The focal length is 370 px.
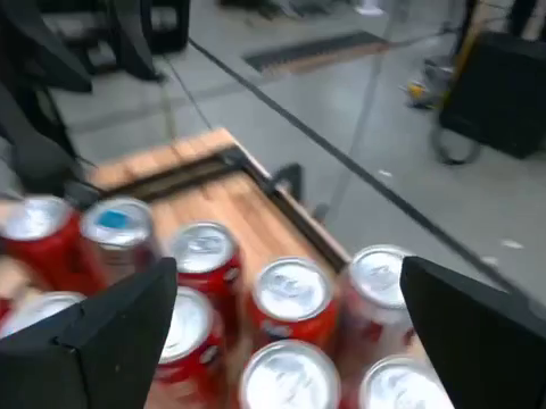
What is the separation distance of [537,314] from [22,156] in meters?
0.666

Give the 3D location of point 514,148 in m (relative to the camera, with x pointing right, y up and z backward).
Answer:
(1.424, 0.332, -2.221)

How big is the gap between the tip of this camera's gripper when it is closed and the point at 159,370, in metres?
0.156

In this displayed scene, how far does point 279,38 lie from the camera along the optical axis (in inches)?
154.55

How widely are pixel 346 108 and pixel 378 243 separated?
4.380 feet

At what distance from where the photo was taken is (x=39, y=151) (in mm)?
579

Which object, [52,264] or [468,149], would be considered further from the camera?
[468,149]

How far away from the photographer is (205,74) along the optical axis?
3.236 meters

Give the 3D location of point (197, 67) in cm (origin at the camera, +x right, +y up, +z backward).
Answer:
(-69.2, 124.9, -334.3)

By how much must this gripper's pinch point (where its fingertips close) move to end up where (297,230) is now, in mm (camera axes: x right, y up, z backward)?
(37, -26, -552)

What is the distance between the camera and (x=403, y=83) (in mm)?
3041

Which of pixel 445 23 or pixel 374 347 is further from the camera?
pixel 445 23

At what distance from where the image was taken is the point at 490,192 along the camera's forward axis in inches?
78.77

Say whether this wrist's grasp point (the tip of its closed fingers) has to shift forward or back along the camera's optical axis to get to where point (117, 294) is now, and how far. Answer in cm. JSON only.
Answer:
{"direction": "back", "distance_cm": 3.1}

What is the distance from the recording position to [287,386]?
0.208 meters

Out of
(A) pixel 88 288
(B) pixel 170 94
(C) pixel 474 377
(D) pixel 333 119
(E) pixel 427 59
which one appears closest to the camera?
(C) pixel 474 377

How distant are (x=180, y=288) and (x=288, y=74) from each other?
3.188m

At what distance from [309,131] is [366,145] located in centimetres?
38.8

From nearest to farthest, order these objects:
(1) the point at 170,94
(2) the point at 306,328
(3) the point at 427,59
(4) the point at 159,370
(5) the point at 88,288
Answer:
(4) the point at 159,370 < (2) the point at 306,328 < (5) the point at 88,288 < (1) the point at 170,94 < (3) the point at 427,59

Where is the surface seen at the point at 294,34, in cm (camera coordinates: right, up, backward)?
(22.3, 182.8, -398.2)

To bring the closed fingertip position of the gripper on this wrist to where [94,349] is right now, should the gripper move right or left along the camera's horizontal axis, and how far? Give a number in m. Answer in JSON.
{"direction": "left", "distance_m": 0.037}

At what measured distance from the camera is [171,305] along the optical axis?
10.0cm

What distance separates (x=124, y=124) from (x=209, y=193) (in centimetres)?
206.3

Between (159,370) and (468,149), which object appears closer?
(159,370)

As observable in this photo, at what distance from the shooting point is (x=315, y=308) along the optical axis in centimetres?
24.6

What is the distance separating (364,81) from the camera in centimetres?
309.2

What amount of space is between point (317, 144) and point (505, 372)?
233.5cm
